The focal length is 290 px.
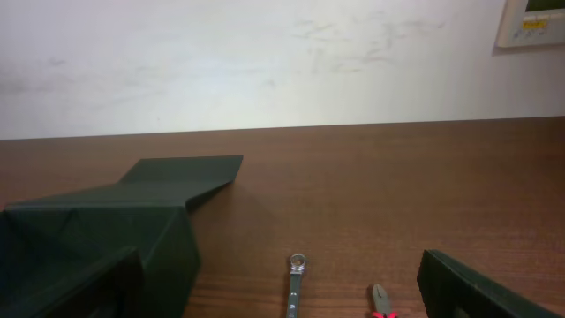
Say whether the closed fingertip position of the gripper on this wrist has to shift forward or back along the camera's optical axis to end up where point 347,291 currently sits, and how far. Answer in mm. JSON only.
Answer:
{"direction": "forward", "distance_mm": 199}

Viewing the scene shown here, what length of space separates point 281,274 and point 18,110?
76.4 cm

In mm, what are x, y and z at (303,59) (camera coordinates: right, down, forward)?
(47, -197, 574)

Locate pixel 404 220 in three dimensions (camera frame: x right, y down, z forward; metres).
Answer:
(0.161, 0.081, 0.369)

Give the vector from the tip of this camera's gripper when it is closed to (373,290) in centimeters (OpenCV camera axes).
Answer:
(9.5, 9.9, 19.3)

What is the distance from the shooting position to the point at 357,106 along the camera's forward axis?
0.610 m

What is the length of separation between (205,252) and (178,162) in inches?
9.33

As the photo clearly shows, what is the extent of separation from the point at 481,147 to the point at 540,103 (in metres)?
0.203

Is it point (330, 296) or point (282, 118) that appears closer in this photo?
point (330, 296)

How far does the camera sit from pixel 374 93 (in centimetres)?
59.3

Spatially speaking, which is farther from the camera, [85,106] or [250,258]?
[85,106]

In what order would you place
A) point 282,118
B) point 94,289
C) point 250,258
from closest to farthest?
point 94,289 < point 250,258 < point 282,118

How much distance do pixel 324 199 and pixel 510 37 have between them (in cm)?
44.7

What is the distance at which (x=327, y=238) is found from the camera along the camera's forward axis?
354mm

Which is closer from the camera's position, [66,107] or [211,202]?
[211,202]

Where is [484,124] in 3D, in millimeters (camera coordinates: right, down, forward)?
(415, -67, 577)

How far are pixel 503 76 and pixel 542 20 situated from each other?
0.102 meters

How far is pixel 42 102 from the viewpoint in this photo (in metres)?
0.663

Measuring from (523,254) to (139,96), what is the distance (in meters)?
0.711

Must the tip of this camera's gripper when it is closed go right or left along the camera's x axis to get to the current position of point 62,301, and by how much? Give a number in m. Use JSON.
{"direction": "left", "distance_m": 0.047}

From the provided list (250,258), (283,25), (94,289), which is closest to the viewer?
(94,289)

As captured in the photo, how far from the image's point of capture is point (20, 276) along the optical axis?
0.319 meters

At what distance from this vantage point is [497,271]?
29.5 cm

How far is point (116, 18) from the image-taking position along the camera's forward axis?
56.1 centimetres

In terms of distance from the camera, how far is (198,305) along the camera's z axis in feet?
0.967

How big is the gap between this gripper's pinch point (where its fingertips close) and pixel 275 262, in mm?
251

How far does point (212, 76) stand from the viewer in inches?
23.78
